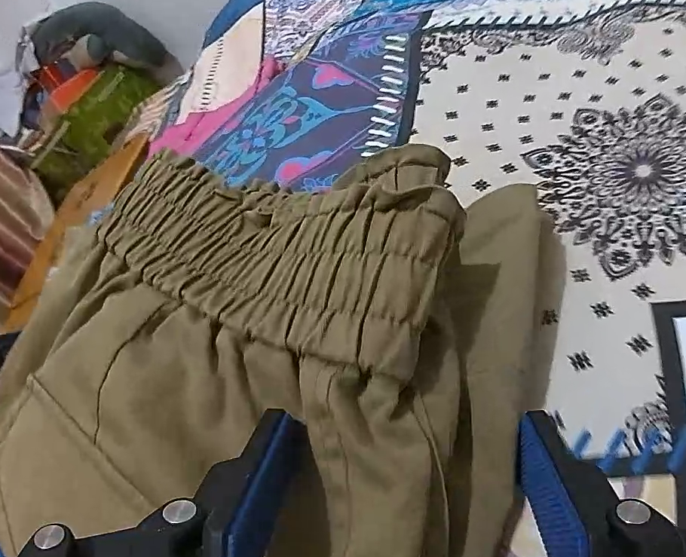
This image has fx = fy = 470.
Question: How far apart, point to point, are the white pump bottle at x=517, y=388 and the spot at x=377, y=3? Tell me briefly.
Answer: There isn't a white pump bottle in this view.

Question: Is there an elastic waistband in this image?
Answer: yes

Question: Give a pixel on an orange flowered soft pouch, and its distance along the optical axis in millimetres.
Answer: There isn't an orange flowered soft pouch in this view.

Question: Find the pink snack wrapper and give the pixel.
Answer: I don't see the pink snack wrapper anywhere in the frame.

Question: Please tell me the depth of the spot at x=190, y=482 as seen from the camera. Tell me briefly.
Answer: It's 112 mm away.

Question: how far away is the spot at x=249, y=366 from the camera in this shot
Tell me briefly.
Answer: Close to 129 mm.

